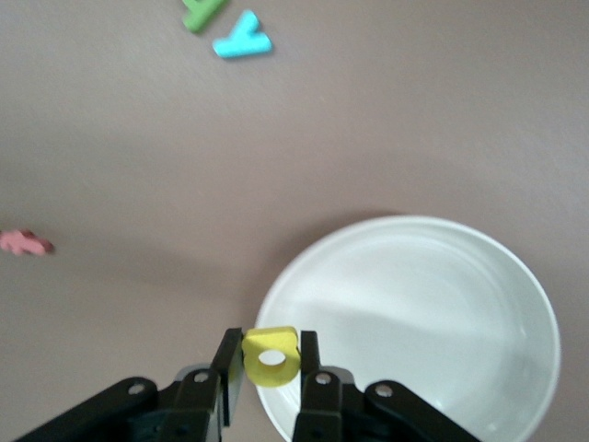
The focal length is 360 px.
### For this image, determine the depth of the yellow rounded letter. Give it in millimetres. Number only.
157

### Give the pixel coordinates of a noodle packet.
not in this picture

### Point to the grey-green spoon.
not in frame

